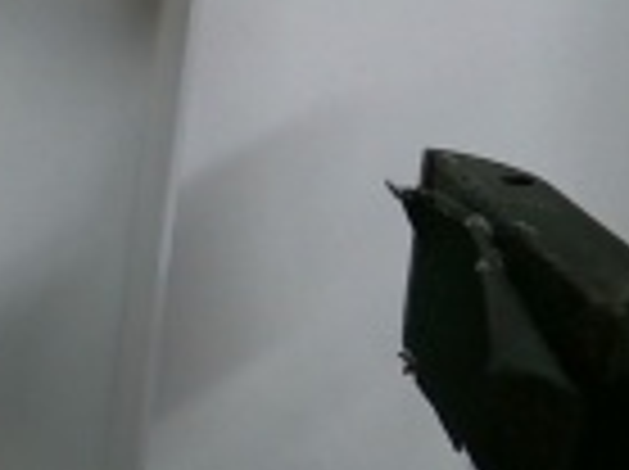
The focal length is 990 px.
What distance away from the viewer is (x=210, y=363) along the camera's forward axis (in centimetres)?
13.5

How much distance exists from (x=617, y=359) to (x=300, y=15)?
79 mm

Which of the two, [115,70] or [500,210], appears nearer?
[500,210]

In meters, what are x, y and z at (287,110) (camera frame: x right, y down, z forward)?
(-0.004, -0.017, 0.139)

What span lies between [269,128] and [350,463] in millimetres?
47

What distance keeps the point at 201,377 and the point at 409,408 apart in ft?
0.10

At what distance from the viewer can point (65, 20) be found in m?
0.13

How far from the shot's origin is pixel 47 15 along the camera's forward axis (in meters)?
0.13

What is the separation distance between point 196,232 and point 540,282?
0.06 metres

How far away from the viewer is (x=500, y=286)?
0.09 m

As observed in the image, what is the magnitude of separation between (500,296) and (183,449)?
0.06 metres

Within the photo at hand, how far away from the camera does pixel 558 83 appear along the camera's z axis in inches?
5.94

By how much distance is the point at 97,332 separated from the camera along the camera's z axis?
0.13 metres

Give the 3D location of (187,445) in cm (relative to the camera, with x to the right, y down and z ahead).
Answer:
(-1.7, 2.8, 13.4)

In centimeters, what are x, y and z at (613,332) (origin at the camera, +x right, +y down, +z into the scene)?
(2.1, 0.7, 7.7)

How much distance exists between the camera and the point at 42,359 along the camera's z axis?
0.13 metres

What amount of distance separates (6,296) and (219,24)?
1.88 inches

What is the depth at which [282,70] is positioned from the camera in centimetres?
13.9

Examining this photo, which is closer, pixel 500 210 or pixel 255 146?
pixel 500 210

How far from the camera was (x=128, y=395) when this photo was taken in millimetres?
122
